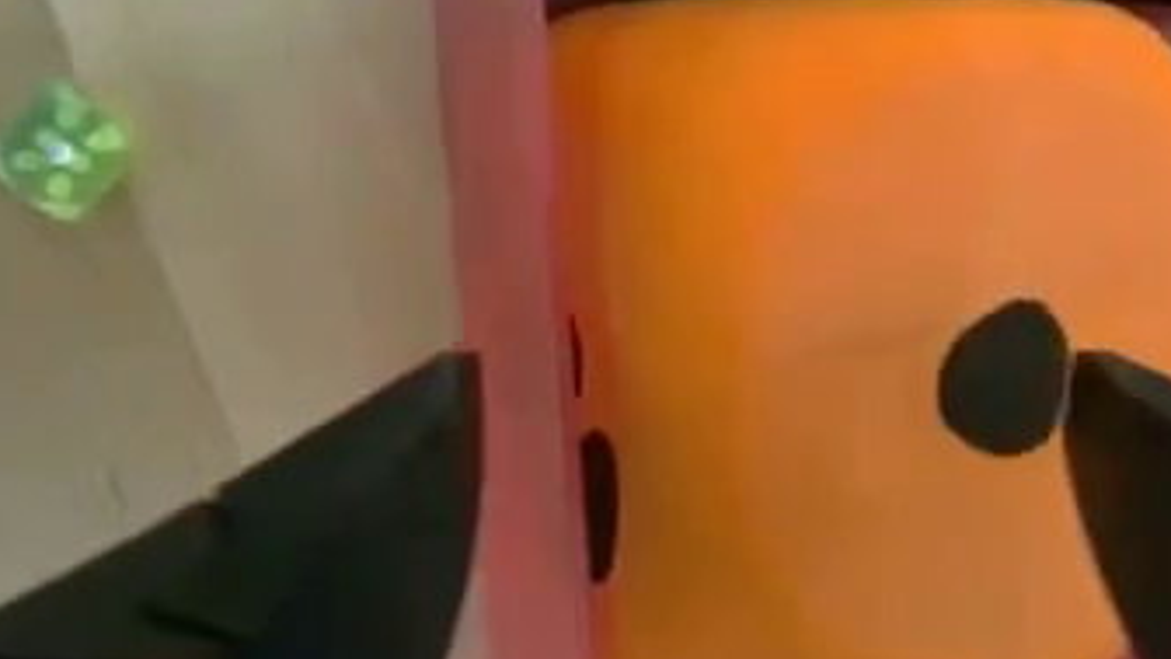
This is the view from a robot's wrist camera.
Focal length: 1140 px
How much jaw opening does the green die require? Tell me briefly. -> Probably around 0.6 inches.
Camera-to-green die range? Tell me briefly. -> About 5.7 inches.
